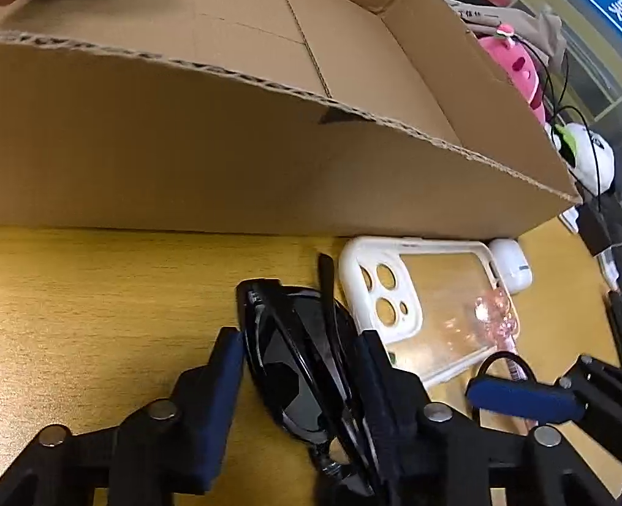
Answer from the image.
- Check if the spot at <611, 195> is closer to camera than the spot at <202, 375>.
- No
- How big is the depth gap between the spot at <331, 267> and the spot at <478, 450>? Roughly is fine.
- ~0.10 m
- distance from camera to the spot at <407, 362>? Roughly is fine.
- ~0.17 m
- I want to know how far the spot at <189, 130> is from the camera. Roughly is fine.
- ~0.08 m
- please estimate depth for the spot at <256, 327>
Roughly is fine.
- ~0.13 m
